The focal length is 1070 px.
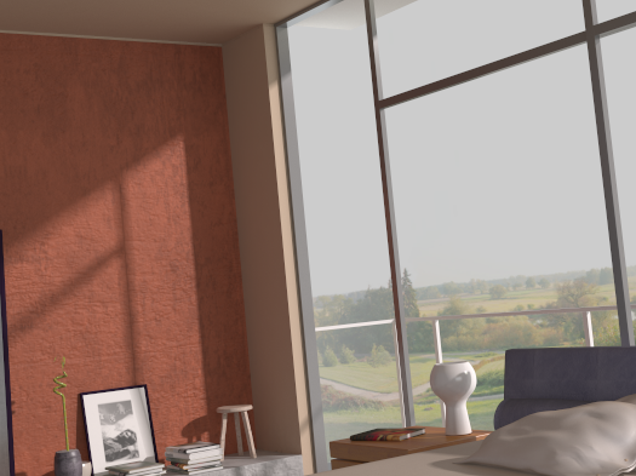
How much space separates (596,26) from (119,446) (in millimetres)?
3952

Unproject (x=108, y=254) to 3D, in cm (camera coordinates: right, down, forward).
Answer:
(-138, 11, 707)

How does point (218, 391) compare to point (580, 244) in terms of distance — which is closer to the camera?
point (218, 391)

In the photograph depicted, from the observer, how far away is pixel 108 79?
719 centimetres

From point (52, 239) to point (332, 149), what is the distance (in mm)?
17596

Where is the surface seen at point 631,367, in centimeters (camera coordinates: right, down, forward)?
(128, 53, 438)

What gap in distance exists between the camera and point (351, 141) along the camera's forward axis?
24186 millimetres

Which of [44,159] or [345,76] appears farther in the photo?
[345,76]

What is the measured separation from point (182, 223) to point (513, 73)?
1771cm

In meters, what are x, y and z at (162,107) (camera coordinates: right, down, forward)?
(-1.07, -0.90, 7.40)

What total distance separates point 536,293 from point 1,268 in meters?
18.6

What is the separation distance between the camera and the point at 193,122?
752 cm

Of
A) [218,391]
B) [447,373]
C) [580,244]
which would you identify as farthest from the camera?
[580,244]

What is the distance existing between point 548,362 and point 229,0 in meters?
3.16

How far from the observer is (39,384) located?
672 centimetres

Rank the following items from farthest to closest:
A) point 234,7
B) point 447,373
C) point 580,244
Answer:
1. point 580,244
2. point 234,7
3. point 447,373

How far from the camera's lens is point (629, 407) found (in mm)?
3915

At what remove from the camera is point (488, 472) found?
13.2ft

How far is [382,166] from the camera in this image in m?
6.44

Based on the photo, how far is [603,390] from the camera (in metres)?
4.49

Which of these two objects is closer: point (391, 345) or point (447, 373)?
point (447, 373)

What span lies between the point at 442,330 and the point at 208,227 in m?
16.8

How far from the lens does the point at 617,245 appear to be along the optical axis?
4.95m
